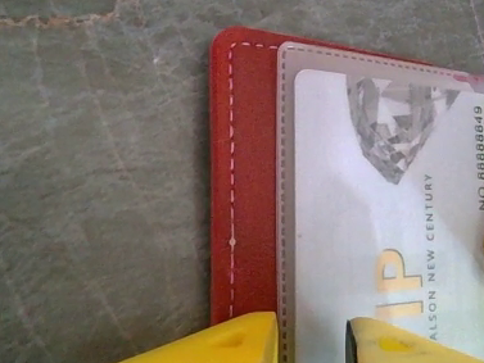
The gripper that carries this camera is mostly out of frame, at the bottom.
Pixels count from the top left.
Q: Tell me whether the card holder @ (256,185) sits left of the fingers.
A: Yes.
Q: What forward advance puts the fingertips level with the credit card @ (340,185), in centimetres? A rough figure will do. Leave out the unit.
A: 2
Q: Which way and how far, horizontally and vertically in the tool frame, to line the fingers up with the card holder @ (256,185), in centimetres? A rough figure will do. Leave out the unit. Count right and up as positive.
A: [-1, 3]
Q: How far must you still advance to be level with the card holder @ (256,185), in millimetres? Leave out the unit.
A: 13
